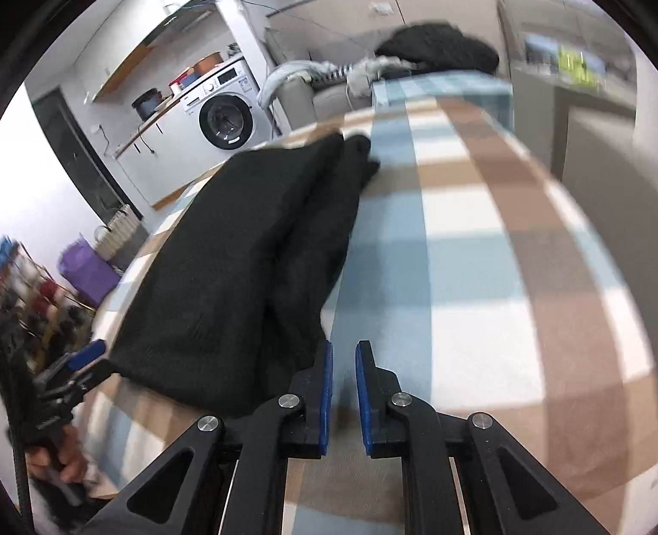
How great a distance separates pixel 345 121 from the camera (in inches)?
20.30

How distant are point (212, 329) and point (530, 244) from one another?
9.48 inches

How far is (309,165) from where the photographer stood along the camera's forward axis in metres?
0.260

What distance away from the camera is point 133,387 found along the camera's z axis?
20.8 cm

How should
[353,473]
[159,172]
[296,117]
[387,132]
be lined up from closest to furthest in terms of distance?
1. [353,473]
2. [387,132]
3. [296,117]
4. [159,172]

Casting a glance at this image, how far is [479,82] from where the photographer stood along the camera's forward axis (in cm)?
88.0

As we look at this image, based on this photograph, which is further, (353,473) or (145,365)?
(145,365)

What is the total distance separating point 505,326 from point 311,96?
1940 mm

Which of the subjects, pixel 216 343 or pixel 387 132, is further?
pixel 387 132

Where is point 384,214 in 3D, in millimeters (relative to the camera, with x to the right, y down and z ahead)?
(51, -50, 239)

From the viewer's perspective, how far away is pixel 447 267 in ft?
0.576

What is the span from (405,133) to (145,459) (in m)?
0.528

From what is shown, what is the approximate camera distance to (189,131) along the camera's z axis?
198.1 cm

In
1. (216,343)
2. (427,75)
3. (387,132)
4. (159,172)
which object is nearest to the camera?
(216,343)

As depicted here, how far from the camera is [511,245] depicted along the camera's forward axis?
165 millimetres

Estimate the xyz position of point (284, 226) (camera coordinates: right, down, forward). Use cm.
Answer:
(-3.6, -3.4, 21.0)

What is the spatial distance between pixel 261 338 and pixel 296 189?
140 mm

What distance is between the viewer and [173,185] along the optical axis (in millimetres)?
2439

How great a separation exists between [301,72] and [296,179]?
1.791 m

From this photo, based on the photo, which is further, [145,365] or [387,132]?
[387,132]

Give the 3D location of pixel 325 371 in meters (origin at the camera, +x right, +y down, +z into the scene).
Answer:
(-0.002, 0.041, 0.097)

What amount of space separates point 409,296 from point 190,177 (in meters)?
2.808

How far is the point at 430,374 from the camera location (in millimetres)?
131
